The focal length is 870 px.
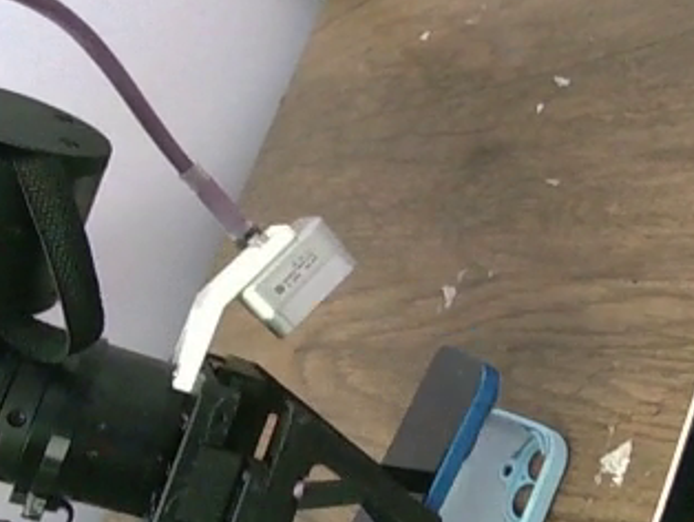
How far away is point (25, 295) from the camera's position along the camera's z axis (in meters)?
0.285

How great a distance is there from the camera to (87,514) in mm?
789

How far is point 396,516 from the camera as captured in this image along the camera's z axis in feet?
1.010

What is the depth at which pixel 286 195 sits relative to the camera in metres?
0.726

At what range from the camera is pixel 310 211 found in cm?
67.5

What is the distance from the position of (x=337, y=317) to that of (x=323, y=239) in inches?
10.52

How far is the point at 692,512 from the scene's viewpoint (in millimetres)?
300

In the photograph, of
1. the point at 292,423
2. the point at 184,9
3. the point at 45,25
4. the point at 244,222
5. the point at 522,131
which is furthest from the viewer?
the point at 184,9

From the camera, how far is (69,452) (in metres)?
0.294

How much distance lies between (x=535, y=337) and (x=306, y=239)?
15.9 centimetres

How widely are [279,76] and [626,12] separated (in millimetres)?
489

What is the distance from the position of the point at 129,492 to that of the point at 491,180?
28.7 centimetres

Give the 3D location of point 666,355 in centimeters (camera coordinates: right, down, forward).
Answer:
(13.5, 4.0, 35.2)

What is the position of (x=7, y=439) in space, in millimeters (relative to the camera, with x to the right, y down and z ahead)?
(-110, 58, 291)

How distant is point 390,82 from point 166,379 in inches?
15.90

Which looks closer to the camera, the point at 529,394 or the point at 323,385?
the point at 529,394

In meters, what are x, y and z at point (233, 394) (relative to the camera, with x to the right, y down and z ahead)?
(-0.038, 0.045, 0.294)

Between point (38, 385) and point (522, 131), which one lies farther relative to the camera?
point (522, 131)

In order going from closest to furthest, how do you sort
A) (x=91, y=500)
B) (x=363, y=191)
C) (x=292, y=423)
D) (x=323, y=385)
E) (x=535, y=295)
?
1. (x=292, y=423)
2. (x=91, y=500)
3. (x=535, y=295)
4. (x=323, y=385)
5. (x=363, y=191)

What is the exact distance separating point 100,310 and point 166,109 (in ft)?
1.888

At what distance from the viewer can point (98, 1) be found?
80.5 centimetres

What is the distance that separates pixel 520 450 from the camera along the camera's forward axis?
39.4 centimetres

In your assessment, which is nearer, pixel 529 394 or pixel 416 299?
pixel 529 394
